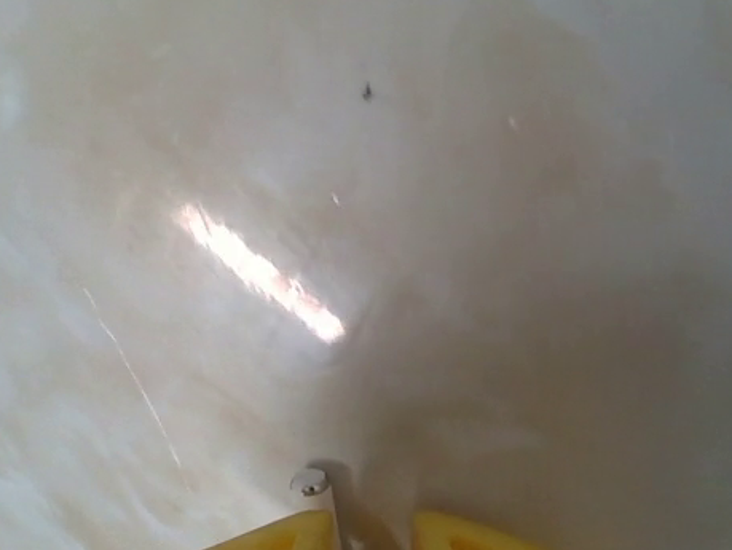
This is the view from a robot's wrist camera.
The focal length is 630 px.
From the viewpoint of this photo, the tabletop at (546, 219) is 7 cm away.
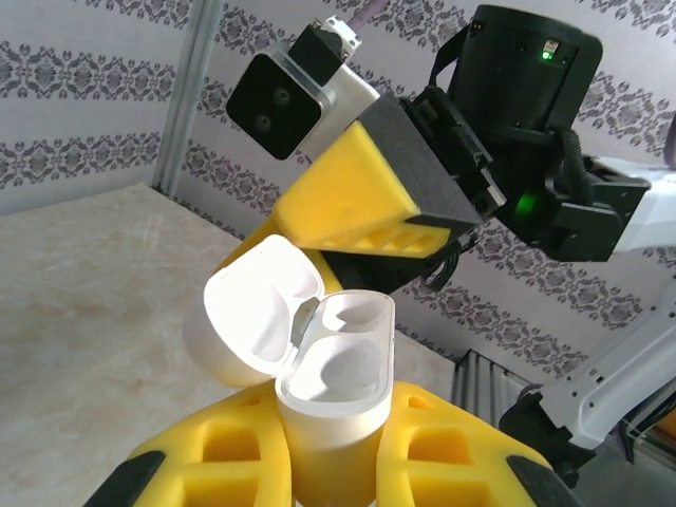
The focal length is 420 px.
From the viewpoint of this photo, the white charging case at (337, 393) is 8 cm away.
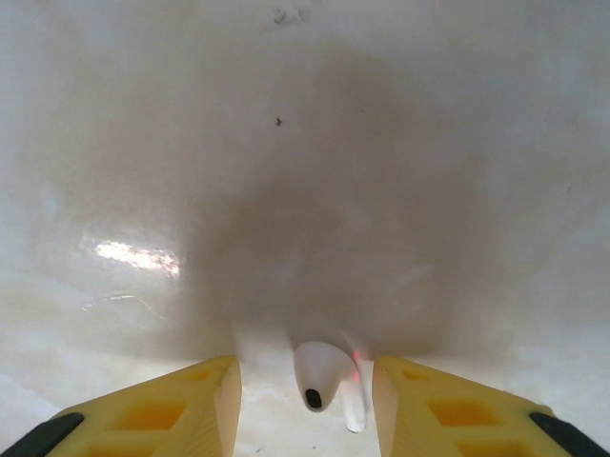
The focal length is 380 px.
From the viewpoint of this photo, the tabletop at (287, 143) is 8 cm away.
